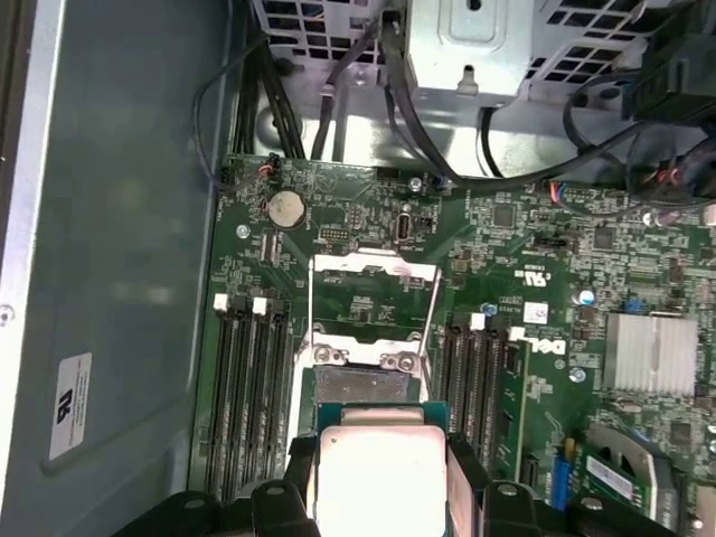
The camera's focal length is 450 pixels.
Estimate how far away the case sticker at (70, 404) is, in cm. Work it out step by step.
Actual size ≈ 3.0 cm
Opposite edges: (65, 453), (75, 356)
Size in pixels = √((75 - 65)² + (453 - 356)²) = 98 px
Distance from the camera = focal length × actual size / size in pixels = 450 × 3.0 / 98 = 13.8 cm
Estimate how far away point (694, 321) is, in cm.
24.2
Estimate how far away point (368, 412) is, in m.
0.150
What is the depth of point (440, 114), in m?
0.270
